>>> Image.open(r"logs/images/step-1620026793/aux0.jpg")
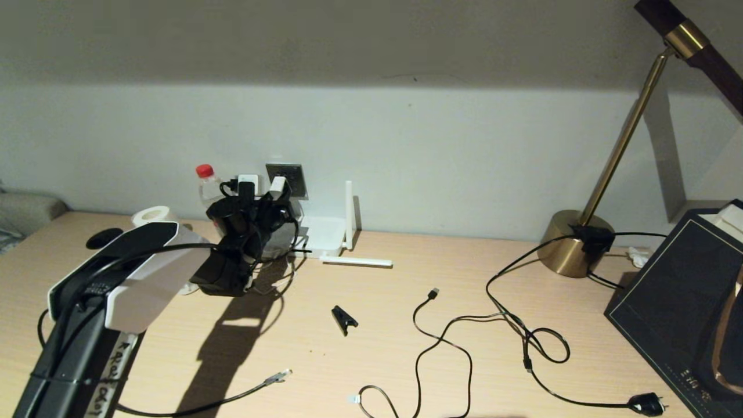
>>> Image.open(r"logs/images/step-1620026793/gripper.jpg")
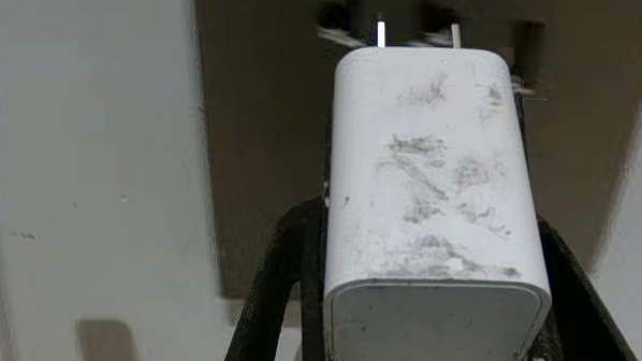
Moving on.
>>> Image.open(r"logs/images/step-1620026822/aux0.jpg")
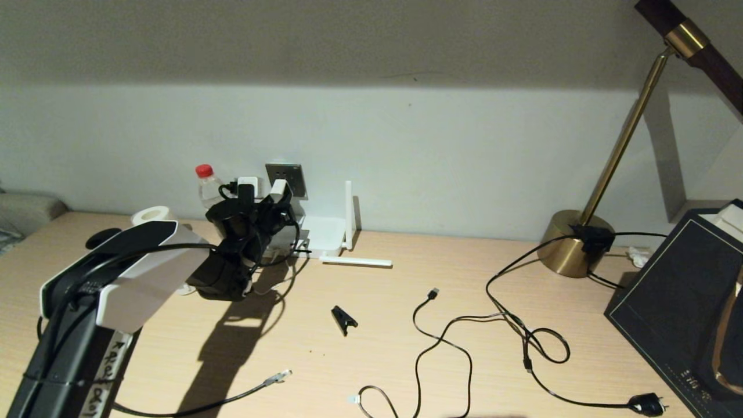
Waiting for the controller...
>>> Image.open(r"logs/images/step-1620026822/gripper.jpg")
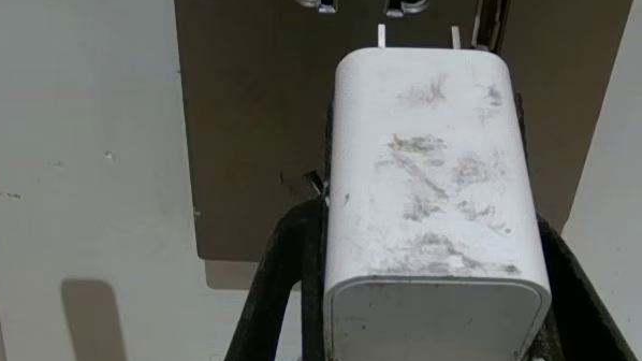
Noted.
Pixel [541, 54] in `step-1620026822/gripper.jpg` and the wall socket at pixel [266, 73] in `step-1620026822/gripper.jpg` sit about 5.3cm from each other.
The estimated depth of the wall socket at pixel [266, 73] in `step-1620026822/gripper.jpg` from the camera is 13.9cm.
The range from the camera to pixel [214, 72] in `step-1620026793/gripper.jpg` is 13.0cm.
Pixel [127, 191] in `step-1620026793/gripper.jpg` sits 15.6cm from the camera.
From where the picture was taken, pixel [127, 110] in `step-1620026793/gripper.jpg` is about 14.6cm away.
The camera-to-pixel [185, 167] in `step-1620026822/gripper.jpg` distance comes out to 16.3cm.
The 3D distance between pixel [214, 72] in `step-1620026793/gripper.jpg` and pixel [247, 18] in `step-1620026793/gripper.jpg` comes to 1.2cm.
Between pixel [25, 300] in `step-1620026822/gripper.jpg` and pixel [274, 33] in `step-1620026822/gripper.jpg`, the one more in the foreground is pixel [274, 33] in `step-1620026822/gripper.jpg`.
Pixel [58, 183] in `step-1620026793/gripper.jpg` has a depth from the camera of 15.6cm.
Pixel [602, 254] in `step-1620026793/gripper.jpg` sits 16.0cm from the camera.
